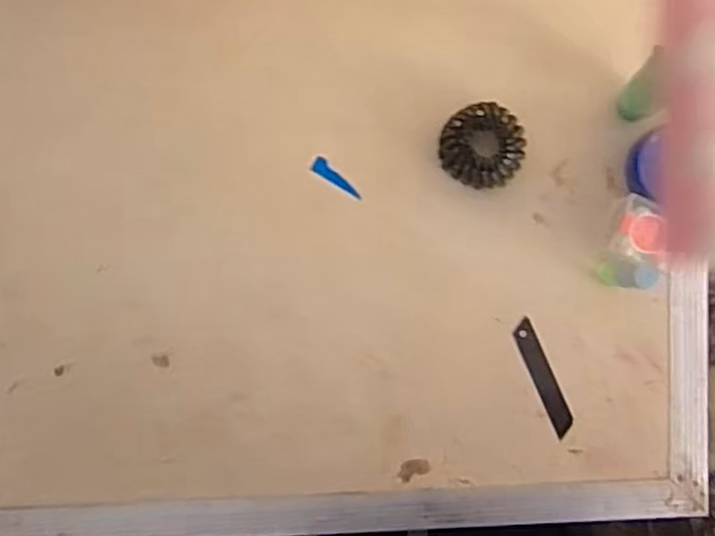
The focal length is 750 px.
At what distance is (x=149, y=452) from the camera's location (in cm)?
63.5

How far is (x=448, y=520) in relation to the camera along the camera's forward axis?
23.44 inches

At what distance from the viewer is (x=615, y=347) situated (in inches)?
23.00

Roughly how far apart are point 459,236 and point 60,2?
0.337 m

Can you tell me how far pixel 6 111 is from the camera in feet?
2.011

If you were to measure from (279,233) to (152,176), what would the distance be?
0.101m

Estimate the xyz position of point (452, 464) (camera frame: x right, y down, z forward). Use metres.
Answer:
(0.080, 0.162, 0.601)

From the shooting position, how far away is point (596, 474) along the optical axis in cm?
59.1

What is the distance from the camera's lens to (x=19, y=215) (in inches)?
24.55

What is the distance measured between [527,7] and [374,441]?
1.202ft

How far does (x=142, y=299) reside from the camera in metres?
0.623

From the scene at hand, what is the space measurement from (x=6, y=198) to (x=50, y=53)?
112 millimetres

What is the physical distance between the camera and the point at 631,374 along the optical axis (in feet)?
1.920

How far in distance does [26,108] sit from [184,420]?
259 millimetres

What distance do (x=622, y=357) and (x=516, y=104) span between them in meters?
0.221

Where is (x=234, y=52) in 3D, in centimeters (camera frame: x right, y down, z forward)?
(-8.5, -16.0, 60.4)

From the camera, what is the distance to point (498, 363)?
1.953ft

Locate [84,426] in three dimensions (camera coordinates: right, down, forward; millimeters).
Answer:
(-206, 127, 631)
